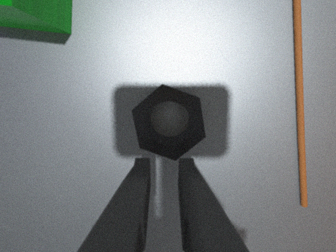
The fingertips would come level with the nut at pixel (161,141) after a forward move of 2.7 centimetres.
